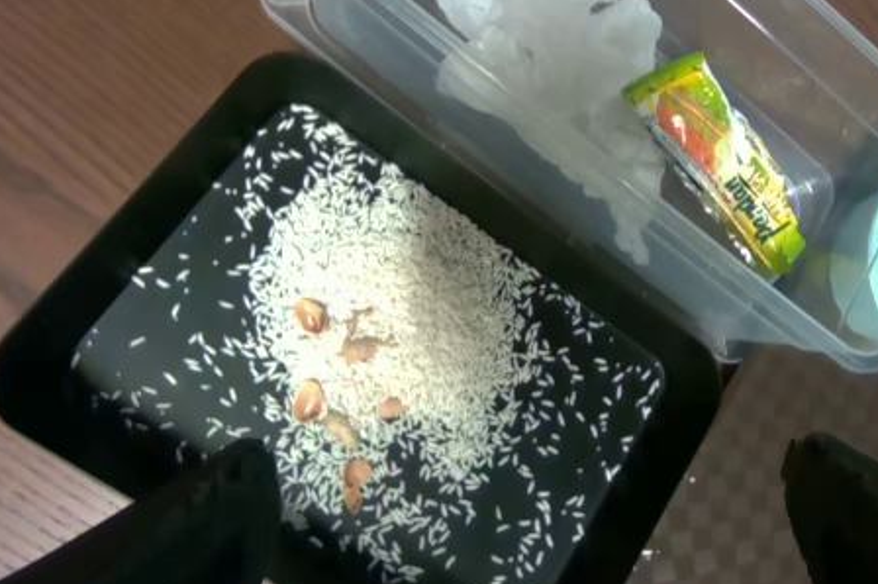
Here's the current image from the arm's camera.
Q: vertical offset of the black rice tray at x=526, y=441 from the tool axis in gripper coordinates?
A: The gripper should go 0.160 m down.
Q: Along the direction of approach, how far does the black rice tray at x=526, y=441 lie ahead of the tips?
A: 0.176 m or so.
